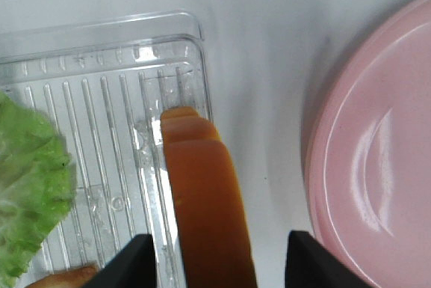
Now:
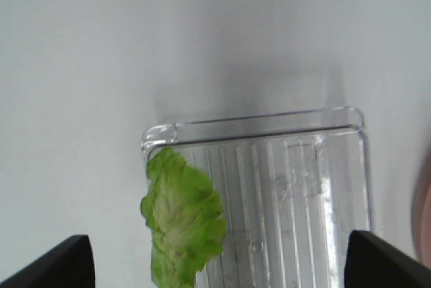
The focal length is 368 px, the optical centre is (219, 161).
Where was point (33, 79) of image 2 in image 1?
out of view
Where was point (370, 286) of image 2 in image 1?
on the gripper
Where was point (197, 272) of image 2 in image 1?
[47, 236]
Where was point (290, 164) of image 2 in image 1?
[152, 103]
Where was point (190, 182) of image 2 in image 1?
[18, 126]
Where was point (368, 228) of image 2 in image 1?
[252, 178]
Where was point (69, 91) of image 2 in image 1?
out of view
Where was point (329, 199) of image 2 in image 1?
hidden
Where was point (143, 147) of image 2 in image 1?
out of view
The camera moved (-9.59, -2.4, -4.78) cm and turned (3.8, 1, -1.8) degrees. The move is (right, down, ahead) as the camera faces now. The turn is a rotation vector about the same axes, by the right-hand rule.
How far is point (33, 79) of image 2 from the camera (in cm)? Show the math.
Same point in image 1: out of view, so can't triangulate
Depth by eye ~ 25.6 cm
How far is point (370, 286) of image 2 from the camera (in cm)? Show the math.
Same point in image 1: it moves with the camera, so can't triangulate
Depth by eye ~ 10.5 cm
